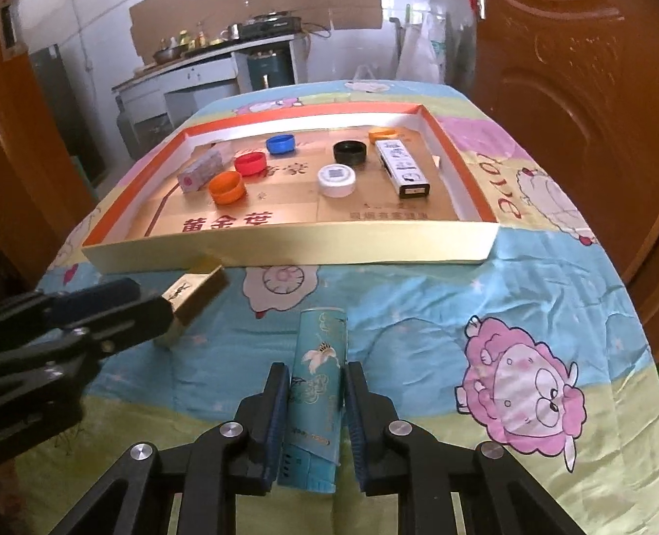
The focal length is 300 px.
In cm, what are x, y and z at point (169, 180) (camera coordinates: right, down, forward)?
(-17.3, -10.0, 28.8)

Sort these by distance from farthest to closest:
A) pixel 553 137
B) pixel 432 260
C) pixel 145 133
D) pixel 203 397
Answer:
pixel 145 133
pixel 553 137
pixel 432 260
pixel 203 397

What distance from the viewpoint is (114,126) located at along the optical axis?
6.359ft

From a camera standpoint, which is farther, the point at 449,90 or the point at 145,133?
the point at 145,133

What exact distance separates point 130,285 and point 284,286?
0.304ft

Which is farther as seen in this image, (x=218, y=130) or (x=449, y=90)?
(x=449, y=90)

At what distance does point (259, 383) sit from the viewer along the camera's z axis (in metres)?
0.134

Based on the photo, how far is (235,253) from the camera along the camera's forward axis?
17.9cm

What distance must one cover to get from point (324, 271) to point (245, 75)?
175.8cm

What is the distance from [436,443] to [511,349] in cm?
9.3

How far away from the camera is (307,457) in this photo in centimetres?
9.2

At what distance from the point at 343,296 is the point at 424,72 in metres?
1.430

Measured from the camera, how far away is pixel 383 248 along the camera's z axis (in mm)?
170

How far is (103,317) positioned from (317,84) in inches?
23.66

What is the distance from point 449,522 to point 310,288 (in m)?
0.142

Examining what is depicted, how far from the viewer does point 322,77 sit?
1.746 meters

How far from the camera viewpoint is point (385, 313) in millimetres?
155

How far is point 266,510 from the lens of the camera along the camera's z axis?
0.092 m

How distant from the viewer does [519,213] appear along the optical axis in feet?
0.691

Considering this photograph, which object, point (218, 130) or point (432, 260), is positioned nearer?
point (432, 260)

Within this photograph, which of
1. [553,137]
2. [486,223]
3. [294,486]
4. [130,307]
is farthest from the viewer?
[553,137]

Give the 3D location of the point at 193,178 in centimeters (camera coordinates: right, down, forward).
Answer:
(-12.2, -8.3, 24.6)

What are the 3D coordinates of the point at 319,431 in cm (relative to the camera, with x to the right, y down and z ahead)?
(-0.3, 6.1, 9.9)
